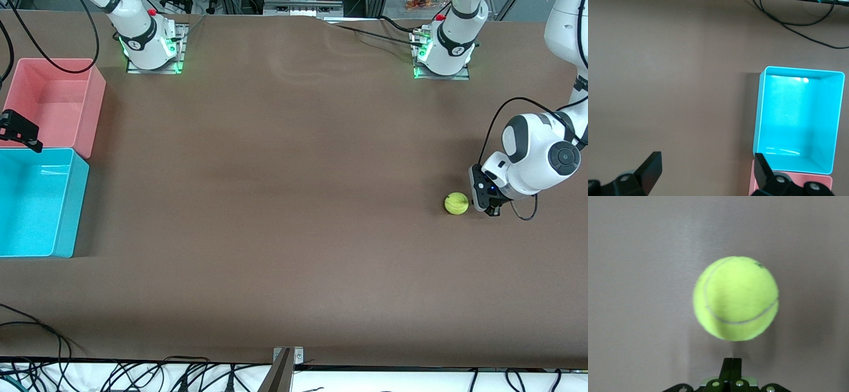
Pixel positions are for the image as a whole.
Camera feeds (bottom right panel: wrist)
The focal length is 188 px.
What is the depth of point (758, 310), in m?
0.127
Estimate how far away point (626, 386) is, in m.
0.175
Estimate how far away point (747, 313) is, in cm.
12.5
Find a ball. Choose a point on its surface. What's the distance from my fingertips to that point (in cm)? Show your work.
Where the fingertips would meet: at (732, 368), depth ≈ 16.4 cm
Ball: at (736, 298), depth ≈ 12.3 cm
Forward = object depth - fingertip depth = 12.3 - 16.4 = -4.1 cm
Right of the fingertips ≈ 0.6 cm
Down from the fingertips ≈ -6.2 cm
Total distance = sqrt(forward^2 + right^2 + down^2) = sqrt((-4.1)^2 + 0.6^2 + (-6.2)^2) = 7.5 cm
